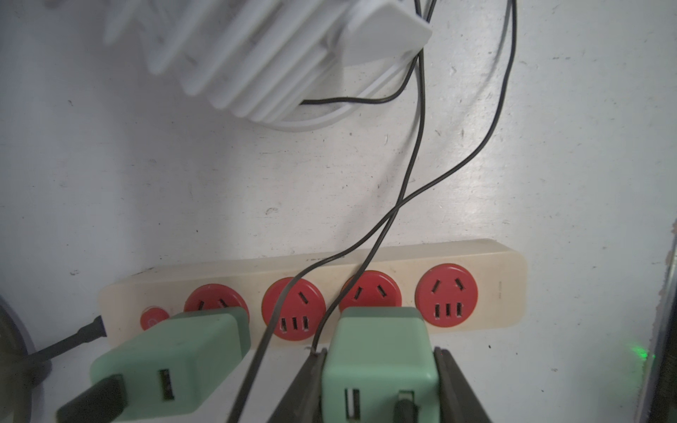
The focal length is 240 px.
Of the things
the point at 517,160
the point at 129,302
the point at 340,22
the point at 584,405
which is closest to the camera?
the point at 340,22

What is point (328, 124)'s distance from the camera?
14.6 cm

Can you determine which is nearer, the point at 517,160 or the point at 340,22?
the point at 340,22

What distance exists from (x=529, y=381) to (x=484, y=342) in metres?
0.052

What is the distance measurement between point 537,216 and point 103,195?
0.288 m

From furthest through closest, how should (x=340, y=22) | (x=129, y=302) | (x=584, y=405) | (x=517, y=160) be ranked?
(x=584, y=405) → (x=517, y=160) → (x=129, y=302) → (x=340, y=22)

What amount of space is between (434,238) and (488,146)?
0.215 ft

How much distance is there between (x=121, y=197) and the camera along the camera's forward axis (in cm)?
15.4

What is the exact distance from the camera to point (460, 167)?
15.3 cm

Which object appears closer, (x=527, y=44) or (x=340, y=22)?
(x=340, y=22)

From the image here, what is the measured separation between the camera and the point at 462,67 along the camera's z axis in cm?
14.4

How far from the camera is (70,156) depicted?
0.488ft

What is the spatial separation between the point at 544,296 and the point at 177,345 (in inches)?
8.81

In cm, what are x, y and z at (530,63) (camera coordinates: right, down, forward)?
(10.8, -9.1, 14.5)

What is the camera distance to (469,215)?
16.0 centimetres

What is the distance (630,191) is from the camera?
0.524ft

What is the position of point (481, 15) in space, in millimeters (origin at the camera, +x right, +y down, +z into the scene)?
(76, -114, 140)

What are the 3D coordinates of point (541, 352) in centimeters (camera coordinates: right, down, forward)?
(14.3, 9.3, 18.0)

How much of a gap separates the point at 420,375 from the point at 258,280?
0.097 m

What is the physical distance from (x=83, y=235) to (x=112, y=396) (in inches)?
4.97

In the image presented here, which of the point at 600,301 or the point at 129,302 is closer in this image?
the point at 129,302

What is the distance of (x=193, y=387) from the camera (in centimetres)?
9.4

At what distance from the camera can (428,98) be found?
14.7 centimetres
